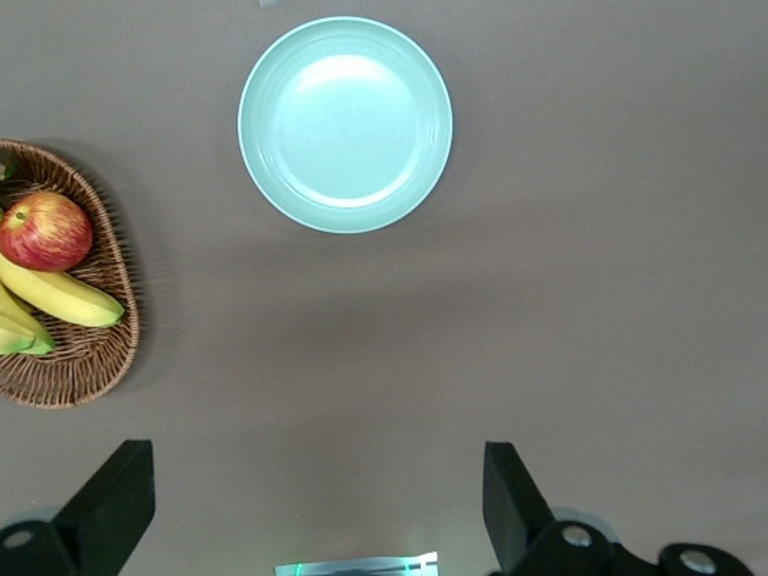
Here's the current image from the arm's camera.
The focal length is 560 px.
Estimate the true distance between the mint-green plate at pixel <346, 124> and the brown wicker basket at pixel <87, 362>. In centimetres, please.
roughly 36.8 cm
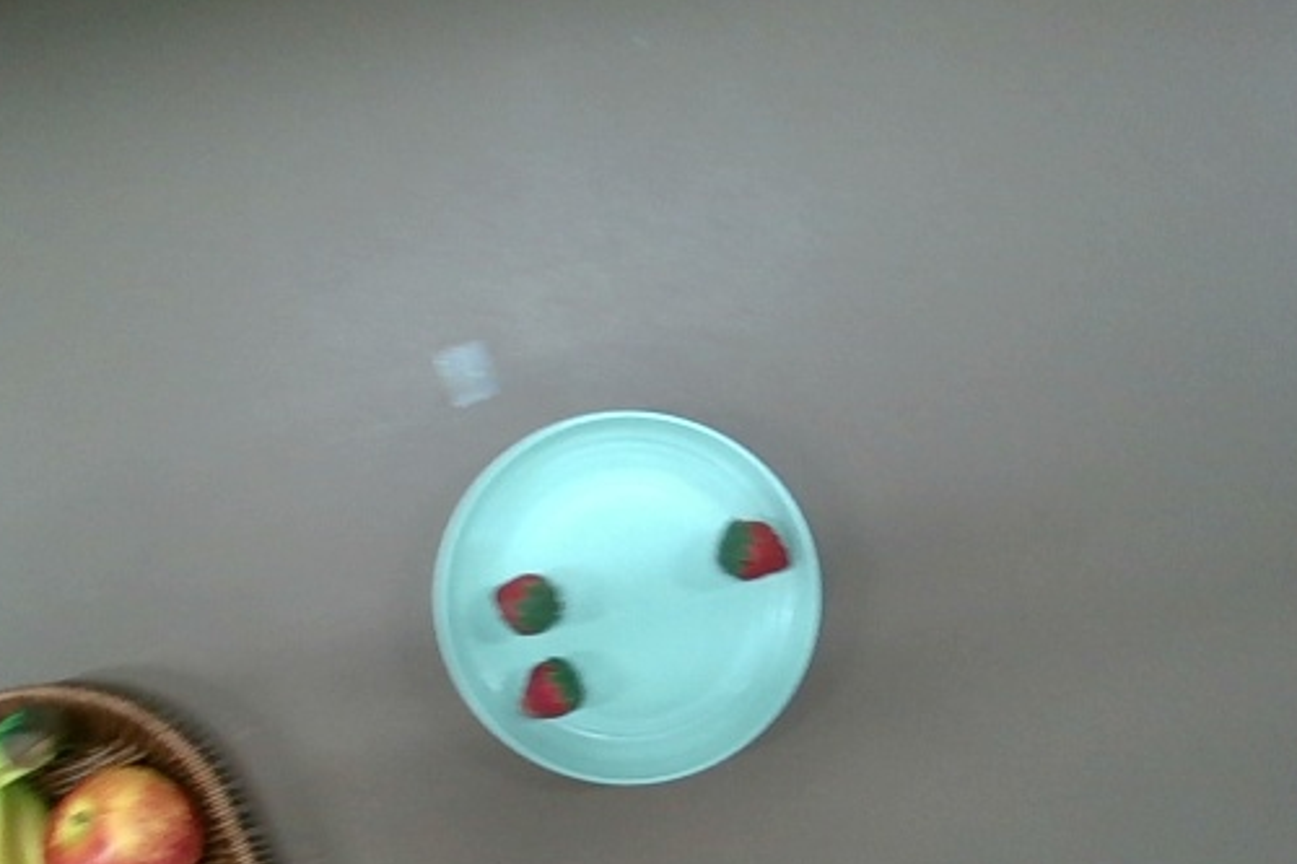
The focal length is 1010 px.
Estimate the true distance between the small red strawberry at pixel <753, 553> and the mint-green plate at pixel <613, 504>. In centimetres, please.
roughly 7.8 cm
